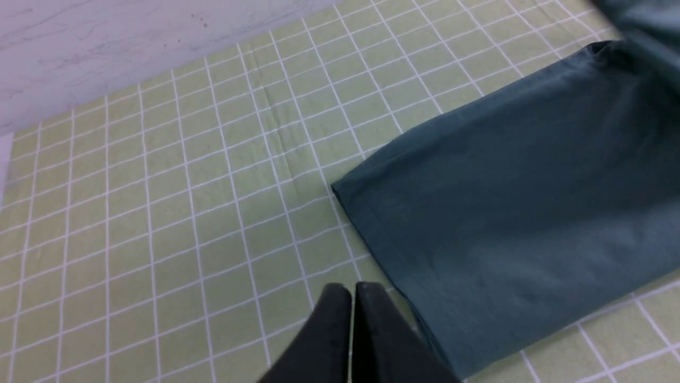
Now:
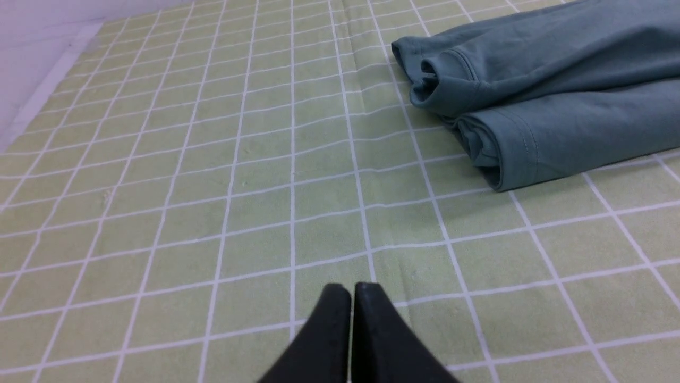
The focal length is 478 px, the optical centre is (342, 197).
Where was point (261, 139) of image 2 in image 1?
[228, 319]
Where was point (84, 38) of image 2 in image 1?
[0, 162]
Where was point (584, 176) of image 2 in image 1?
[522, 353]
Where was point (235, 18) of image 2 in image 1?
[158, 123]
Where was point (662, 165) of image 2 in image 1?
[580, 329]
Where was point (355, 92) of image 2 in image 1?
[305, 242]
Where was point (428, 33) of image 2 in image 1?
[360, 147]
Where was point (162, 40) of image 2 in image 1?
[89, 164]
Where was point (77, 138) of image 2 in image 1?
[43, 330]
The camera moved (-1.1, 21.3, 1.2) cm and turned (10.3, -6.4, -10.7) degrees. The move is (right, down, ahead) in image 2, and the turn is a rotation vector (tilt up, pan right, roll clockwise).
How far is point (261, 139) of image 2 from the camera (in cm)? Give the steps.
Same point in image 1: (228, 319)
Lens distortion: small
With the camera's turn undone = (228, 319) rotated by (-10.3, 6.4, 10.7) degrees = (248, 392)
Shift in y = 392 - 139 = 253 px
Pixels from centre = 392 - 197 = 195 px
Depth = (focal length * move down - pixels from centre * move ahead) / shift = (478 * 21.3 - 195 * 1.2) / 253 = (10181.4 - 234) / 253 = 9947.4 / 253 = 39.3 cm
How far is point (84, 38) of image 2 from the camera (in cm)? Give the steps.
Same point in image 1: (0, 162)
Lens distortion: small
With the camera's turn undone = (0, 162) rotated by (-10.3, 6.4, 10.7) degrees = (81, 194)
Shift in y = 194 - 38 = 156 px
Pixels from centre = 194 - 197 = -3 px
Depth = (focal length * move down - pixels from centre * move ahead) / shift = (478 * 21.3 - (-3) * 1.2) / 156 = (10181.4 - (-3.6)) / 156 = 10185 / 156 = 65.3 cm
